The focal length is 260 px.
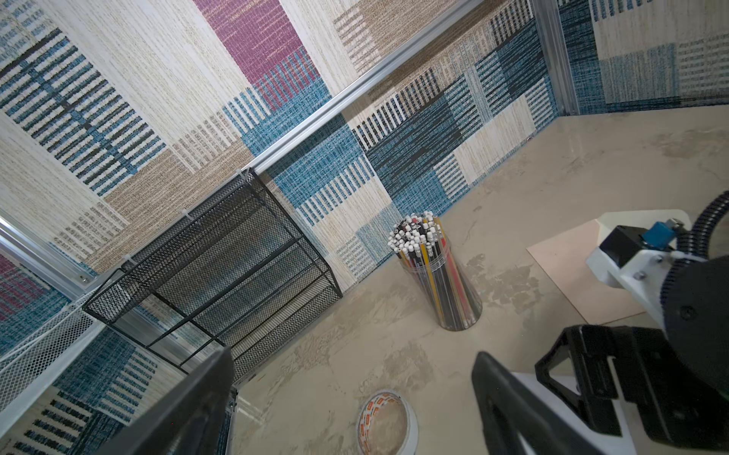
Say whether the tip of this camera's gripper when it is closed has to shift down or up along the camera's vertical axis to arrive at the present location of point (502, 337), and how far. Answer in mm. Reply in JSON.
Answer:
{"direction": "down", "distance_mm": 114}

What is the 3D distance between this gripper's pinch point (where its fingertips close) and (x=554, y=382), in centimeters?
24.6

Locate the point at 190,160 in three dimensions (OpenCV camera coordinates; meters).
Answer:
(-0.327, -0.113, 0.525)

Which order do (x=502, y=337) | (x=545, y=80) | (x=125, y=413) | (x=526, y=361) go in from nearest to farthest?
(x=526, y=361), (x=502, y=337), (x=125, y=413), (x=545, y=80)

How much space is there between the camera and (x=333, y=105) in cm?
53.3

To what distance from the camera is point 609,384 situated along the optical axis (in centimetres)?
18.3

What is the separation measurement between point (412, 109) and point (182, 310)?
707 millimetres

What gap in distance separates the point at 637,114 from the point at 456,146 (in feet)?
1.190

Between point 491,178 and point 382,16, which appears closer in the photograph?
point 382,16

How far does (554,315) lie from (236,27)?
2.294 feet

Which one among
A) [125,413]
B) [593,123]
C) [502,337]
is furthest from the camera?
[593,123]

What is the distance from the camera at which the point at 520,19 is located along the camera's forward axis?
65.2 centimetres

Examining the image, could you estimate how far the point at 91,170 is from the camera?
0.482 meters

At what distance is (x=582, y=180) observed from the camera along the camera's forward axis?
1.664ft

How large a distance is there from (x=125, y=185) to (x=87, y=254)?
0.159m

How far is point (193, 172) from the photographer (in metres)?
0.533

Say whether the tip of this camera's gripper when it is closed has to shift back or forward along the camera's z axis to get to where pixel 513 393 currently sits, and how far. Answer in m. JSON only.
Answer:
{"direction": "back", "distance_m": 0.021}

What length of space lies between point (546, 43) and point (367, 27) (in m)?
0.500

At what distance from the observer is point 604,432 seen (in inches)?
6.93

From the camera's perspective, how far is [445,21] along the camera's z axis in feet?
1.798

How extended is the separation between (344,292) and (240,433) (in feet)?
1.177

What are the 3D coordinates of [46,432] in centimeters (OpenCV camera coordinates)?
(-43.7, 29.0, 36.8)

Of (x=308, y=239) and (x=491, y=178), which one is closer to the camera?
(x=308, y=239)

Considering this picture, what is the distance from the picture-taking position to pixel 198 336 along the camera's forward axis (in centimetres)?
62.3

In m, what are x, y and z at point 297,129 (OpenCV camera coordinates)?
(-0.108, -0.173, 0.525)

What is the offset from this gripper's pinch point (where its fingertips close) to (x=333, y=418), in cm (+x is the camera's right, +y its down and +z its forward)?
(-2.7, 27.1, 34.8)

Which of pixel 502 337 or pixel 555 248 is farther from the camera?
pixel 555 248
